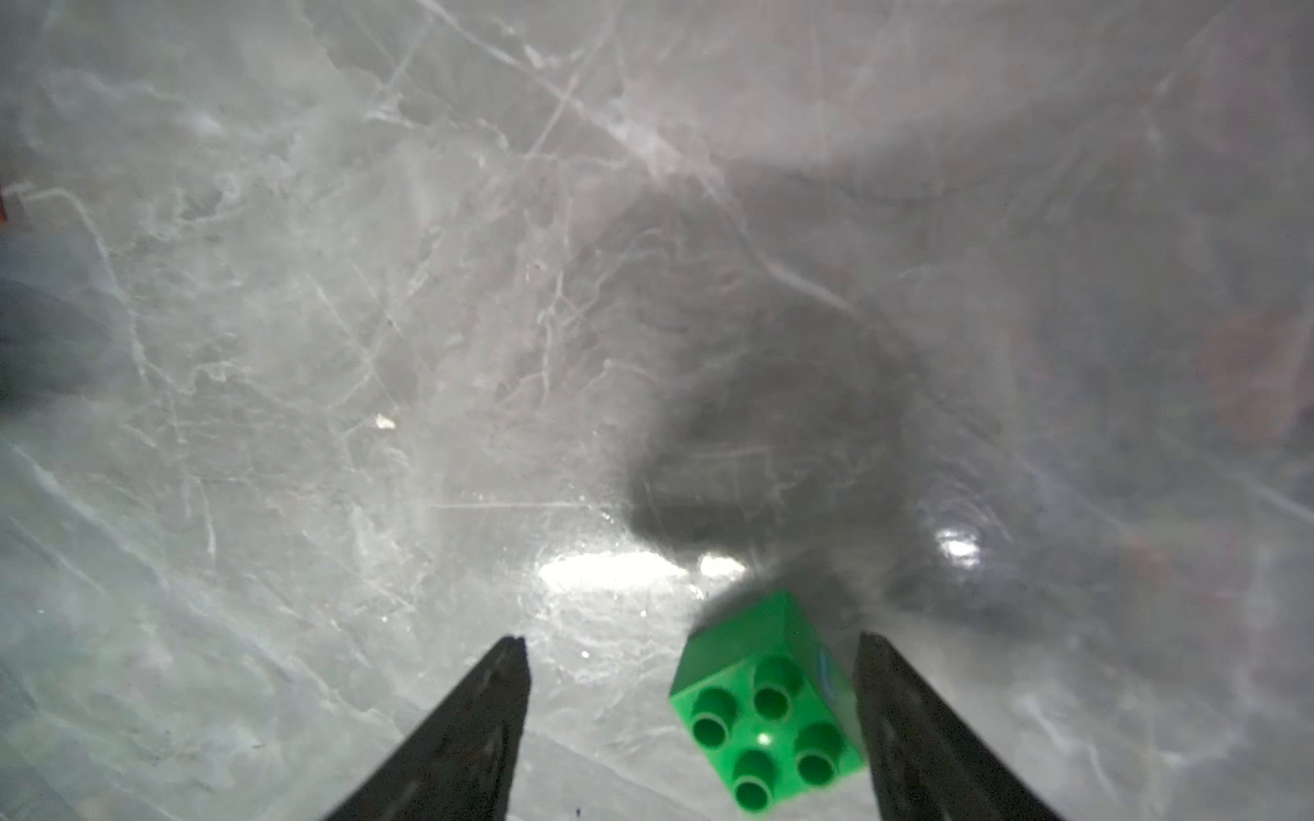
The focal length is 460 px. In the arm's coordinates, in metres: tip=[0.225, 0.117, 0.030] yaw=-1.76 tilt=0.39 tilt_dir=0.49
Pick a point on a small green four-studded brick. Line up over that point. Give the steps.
Small green four-studded brick: pixel (768, 703)
Going straight down, the gripper lands at: (704, 594)
Gap right in the picture ≈ 0.018 m
Gap up in the picture ≈ -0.008 m
Picture right, in the arm's axes = (cos(yaw), sin(yaw)) = (cos(-1.76), sin(-1.76)) = (-0.188, -0.982)
Picture up, in the arm's axes = (-sin(yaw), cos(yaw)) = (0.982, -0.188)
Move = gap right · picture right + gap up · picture up = 0.018 · (-0.188, -0.982) + (-0.008) · (0.982, -0.188) = (-0.011, -0.016) m
Target = tip + move = (0.225, 0.117) + (-0.011, -0.016) = (0.214, 0.101) m
Distance to move = √((-0.011)² + (-0.016)²) = 0.019 m
Already lined up (within 0.02 m)? 0.019 < 0.02, so yes
